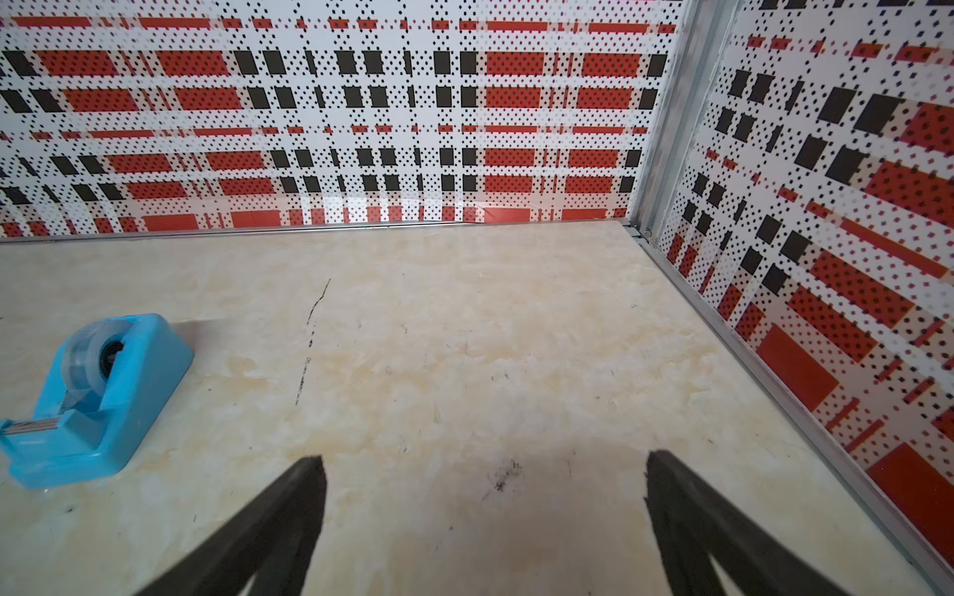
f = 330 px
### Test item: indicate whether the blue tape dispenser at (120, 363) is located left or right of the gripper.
It's left for the blue tape dispenser at (120, 363).

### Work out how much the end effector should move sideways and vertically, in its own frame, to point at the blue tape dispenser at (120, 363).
The gripper should go 24.1 cm left and 5.1 cm down.

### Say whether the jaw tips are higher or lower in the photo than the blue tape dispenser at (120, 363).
In the photo, the jaw tips appear lower than the blue tape dispenser at (120, 363).

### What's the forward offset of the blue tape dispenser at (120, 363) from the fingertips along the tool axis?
The blue tape dispenser at (120, 363): 11.7 cm.

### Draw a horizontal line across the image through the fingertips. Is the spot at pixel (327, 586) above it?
No.

